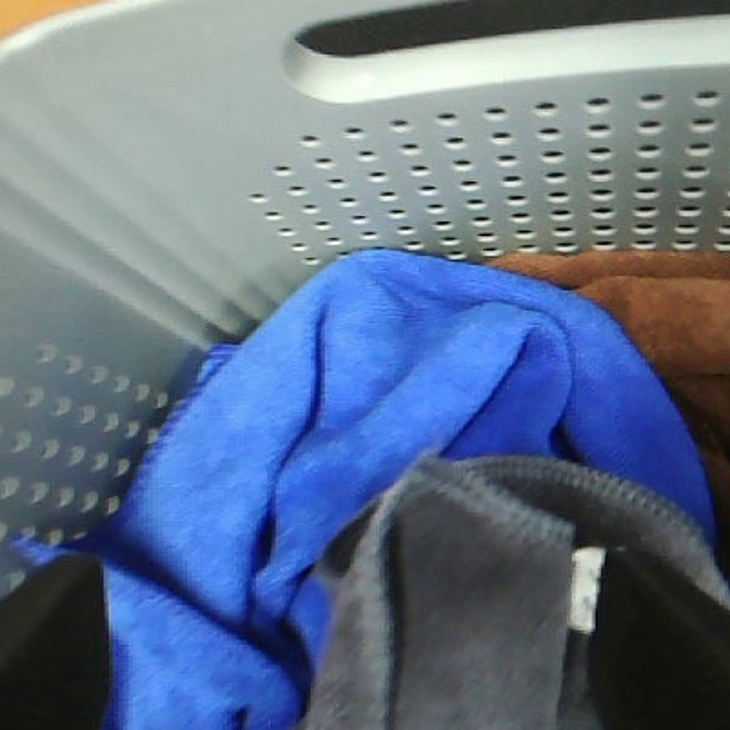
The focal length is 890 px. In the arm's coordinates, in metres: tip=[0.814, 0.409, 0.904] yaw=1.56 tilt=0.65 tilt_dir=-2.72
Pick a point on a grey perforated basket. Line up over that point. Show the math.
Grey perforated basket: at (113, 222)
Where the gripper would land: (390, 611)
Gap right in the picture ≈ -0.074 m
Gap up in the picture ≈ 0.085 m
Picture right, in the arm's axes = (cos(yaw), sin(yaw)) = (cos(1.56), sin(1.56)) = (0.011, 1.000)
Picture up, in the arm's axes = (-sin(yaw), cos(yaw)) = (-1.000, 0.011)
Move = gap right * picture right + gap up * picture up = -0.074 * (0.011, 1.000) + 0.085 * (-1.000, 0.011) = (-0.086, -0.073) m
Target = tip + move = (0.814, 0.409) + (-0.086, -0.073) = (0.728, 0.336) m
Length of the move = sqrt((-0.086)^2 + (-0.073)^2) = 0.113 m
Lined up before moving (within 0.02 m)? 0.113 >= 0.02, so no
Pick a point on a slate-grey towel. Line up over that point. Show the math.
Slate-grey towel: at (467, 683)
Where the gripper would land: (390, 611)
Gap right in the picture ≈ 0.010 m
Gap up in the picture ≈ -0.012 m
Picture right, in the arm's axes = (cos(yaw), sin(yaw)) = (cos(1.56), sin(1.56)) = (0.011, 1.000)
Picture up, in the arm's axes = (-sin(yaw), cos(yaw)) = (-1.000, 0.011)
Move = gap right * picture right + gap up * picture up = 0.010 * (0.011, 1.000) + (-0.012) * (-1.000, 0.011) = (0.012, 0.010) m
Target = tip + move = (0.814, 0.409) + (0.012, 0.010) = (0.826, 0.419) m
Length of the move = sqrt(0.012^2 + 0.010^2) = 0.016 m
Lined up before moving (within 0.02 m)? 0.016 < 0.02, so yes
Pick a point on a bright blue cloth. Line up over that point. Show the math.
Bright blue cloth: at (371, 404)
Where the gripper would land: (390, 611)
Gap right in the picture ≈ -0.022 m
Gap up in the picture ≈ 0.048 m
Picture right, in the arm's axes = (cos(yaw), sin(yaw)) = (cos(1.56), sin(1.56)) = (0.011, 1.000)
Picture up, in the arm's axes = (-sin(yaw), cos(yaw)) = (-1.000, 0.011)
Move = gap right * picture right + gap up * picture up = -0.022 * (0.011, 1.000) + 0.048 * (-1.000, 0.011) = (-0.048, -0.021) m
Target = tip + move = (0.814, 0.409) + (-0.048, -0.021) = (0.766, 0.388) m
Length of the move = sqrt((-0.048)^2 + (-0.021)^2) = 0.052 m
Lined up before moving (within 0.02 m)? 0.052 >= 0.02, so no
